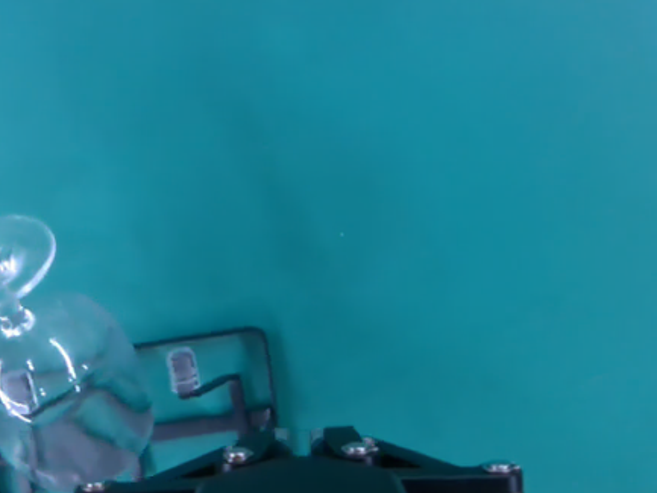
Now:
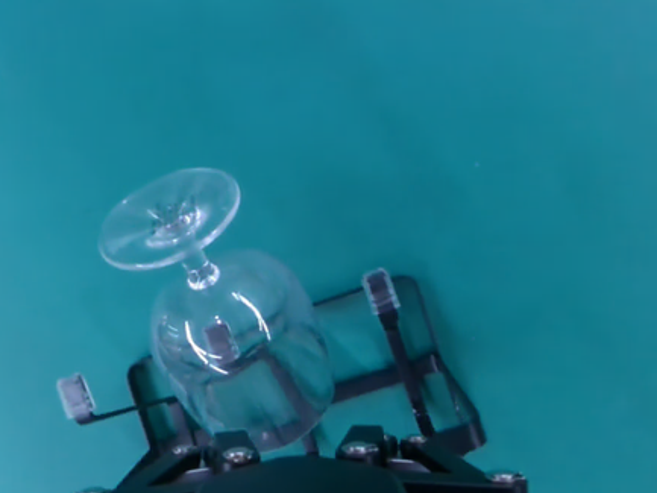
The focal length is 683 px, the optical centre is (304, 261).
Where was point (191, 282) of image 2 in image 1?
[4, 328]
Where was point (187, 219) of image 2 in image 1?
[1, 268]
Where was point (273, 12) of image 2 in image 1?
[167, 47]
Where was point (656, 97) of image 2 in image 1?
[518, 198]
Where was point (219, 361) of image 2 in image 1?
[20, 408]
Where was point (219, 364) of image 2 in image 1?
[20, 411]
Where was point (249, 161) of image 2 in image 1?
[121, 190]
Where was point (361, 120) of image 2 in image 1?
[238, 170]
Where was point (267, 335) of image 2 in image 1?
[75, 385]
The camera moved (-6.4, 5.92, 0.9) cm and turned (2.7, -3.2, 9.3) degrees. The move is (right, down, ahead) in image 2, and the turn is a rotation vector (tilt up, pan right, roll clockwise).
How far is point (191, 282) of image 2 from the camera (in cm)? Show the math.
In image 1: (4, 328)
Lens distortion: small
With the camera's turn undone = (4, 328) rotated by (-2.7, 3.2, -9.3) degrees = (63, 403)
Parallax in x = 63 - 191 = -128 px
Pixels from centre = 63 - 304 = -241 px
Depth = (focal length * move right - pixels from centre * move ahead) / parallax = (683 * (-6.4) - (-241) * 0.9) / (-128) = (-4371.2 - (-216.9)) / (-128) = -4154.3 / (-128) = 32.5 cm
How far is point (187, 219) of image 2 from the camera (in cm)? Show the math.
In image 1: (1, 268)
Lens distortion: small
With the camera's turn undone = (1, 268) rotated by (-2.7, 3.2, -9.3) degrees = (52, 344)
Parallax in x = 52 - 187 = -135 px
Pixels from centre = 52 - 304 = -252 px
Depth = (focal length * move right - pixels from centre * move ahead) / parallax = (683 * (-6.4) - (-252) * 0.9) / (-135) = (-4371.2 - (-226.8)) / (-135) = -4144.4 / (-135) = 30.7 cm
